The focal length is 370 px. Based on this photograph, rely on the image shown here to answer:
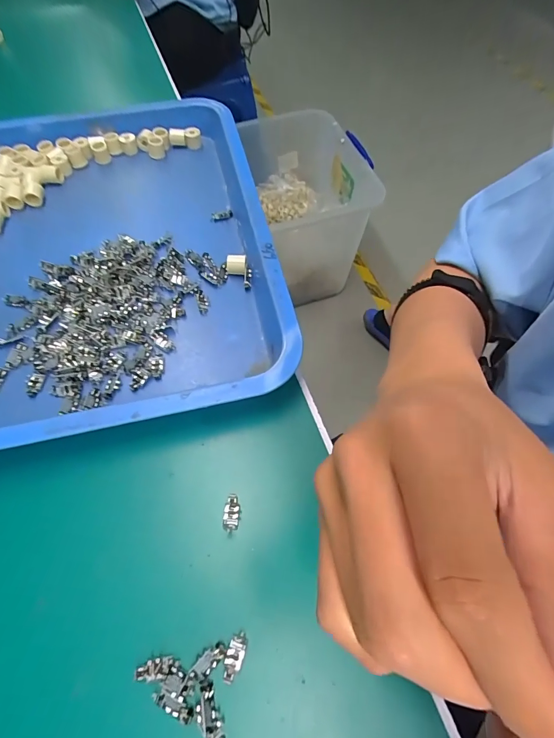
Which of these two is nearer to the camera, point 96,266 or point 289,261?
point 96,266

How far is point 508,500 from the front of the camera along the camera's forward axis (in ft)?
0.396

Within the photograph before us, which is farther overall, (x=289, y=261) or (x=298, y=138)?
(x=298, y=138)

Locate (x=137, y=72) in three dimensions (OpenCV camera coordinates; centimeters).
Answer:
(-29.2, -61.9, 78.1)

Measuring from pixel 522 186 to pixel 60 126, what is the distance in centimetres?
52.6

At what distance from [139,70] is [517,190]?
82.8 centimetres

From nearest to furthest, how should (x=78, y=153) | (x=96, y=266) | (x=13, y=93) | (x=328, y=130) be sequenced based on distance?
1. (x=96, y=266)
2. (x=78, y=153)
3. (x=13, y=93)
4. (x=328, y=130)

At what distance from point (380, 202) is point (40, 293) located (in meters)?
1.060

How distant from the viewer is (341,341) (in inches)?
47.74

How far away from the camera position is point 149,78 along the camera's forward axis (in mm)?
787

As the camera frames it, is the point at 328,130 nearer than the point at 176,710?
No

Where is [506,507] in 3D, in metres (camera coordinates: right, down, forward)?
(0.074, 0.045, 0.120)

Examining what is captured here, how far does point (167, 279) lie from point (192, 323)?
5.5 cm

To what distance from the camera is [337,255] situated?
1.069 m

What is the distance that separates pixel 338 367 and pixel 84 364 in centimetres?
92.6

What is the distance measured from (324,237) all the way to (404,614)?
99.5 cm

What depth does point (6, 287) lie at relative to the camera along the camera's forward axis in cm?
37.5

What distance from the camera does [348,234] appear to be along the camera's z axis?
100.5 centimetres

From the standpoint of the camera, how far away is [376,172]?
1066 millimetres

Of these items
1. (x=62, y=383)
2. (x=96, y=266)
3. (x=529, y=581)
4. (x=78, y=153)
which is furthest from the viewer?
(x=78, y=153)

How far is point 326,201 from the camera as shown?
3.637 feet

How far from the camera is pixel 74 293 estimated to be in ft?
1.179

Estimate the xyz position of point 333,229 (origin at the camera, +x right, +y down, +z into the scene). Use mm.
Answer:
(148, -364, 978)
